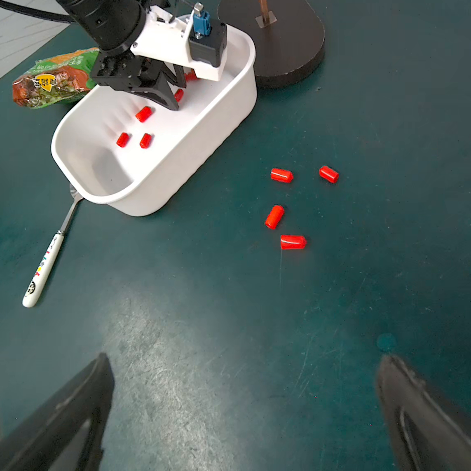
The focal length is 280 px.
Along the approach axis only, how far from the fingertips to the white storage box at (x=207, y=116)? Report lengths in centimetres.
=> 24.0
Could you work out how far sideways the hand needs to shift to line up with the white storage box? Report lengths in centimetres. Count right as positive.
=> -3.5
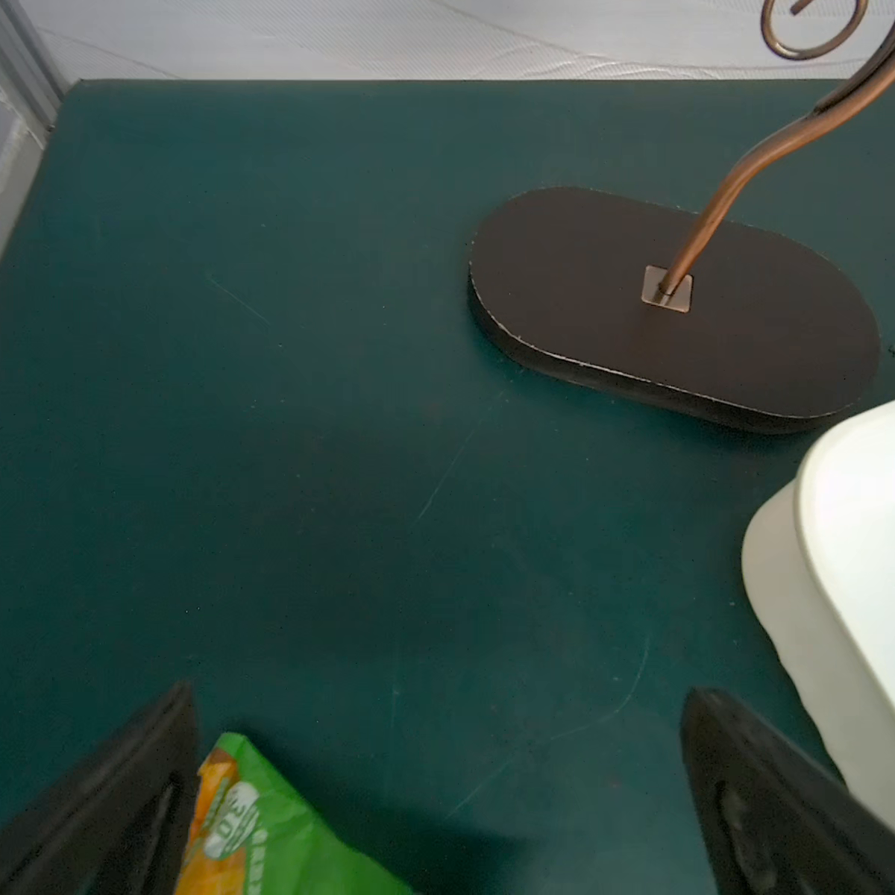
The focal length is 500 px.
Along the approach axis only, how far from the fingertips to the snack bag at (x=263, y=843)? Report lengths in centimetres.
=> 2.7
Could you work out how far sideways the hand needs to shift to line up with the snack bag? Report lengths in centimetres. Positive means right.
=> -6.0
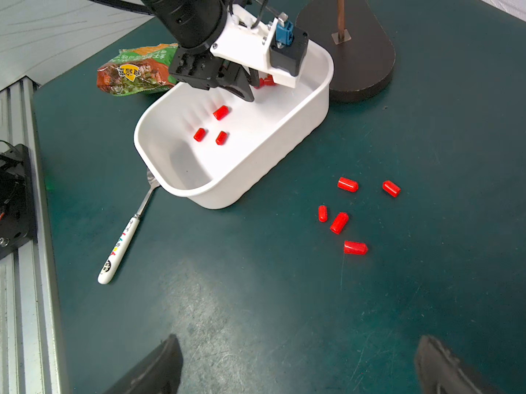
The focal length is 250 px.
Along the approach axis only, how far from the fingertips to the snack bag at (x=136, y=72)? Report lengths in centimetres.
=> 36.3
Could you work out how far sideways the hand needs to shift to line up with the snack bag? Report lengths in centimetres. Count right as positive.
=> -24.4
